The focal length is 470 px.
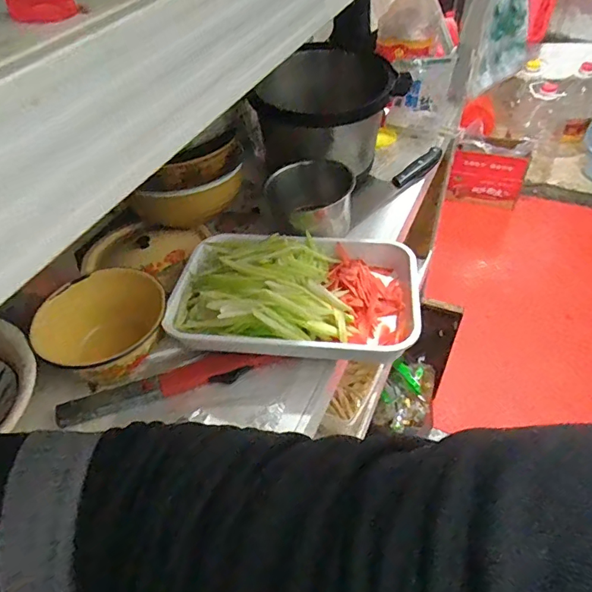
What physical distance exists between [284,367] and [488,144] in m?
1.747

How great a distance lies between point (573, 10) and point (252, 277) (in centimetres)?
214.4

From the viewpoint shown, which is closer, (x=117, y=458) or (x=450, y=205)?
(x=117, y=458)

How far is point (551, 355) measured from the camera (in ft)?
6.258

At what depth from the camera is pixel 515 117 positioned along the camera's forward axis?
2.108 metres

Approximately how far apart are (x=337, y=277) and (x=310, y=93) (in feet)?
1.078

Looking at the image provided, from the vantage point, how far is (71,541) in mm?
213

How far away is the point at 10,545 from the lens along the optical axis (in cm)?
20.7

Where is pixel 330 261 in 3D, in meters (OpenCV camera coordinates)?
(0.048, -0.048, 0.653)

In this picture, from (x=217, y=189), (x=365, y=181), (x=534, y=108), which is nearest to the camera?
(x=217, y=189)

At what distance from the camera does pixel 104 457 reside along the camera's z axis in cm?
23.0

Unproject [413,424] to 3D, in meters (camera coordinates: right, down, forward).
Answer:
(0.371, 0.406, 1.498)

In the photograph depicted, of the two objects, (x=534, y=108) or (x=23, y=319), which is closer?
(x=23, y=319)

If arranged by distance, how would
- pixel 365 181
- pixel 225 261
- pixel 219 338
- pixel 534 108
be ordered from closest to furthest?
1. pixel 219 338
2. pixel 225 261
3. pixel 365 181
4. pixel 534 108

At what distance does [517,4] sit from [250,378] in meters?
0.732

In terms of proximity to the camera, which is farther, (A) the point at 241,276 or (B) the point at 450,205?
(B) the point at 450,205

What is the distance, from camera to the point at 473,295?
6.554 ft

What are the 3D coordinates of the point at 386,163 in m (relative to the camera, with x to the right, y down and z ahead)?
(0.157, -0.231, 0.828)

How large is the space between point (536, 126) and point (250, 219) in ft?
5.754

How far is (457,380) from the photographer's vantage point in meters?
1.877

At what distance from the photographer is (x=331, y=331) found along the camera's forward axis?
54.4cm

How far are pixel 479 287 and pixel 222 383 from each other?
1.696m

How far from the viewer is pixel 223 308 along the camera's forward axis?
54.0cm
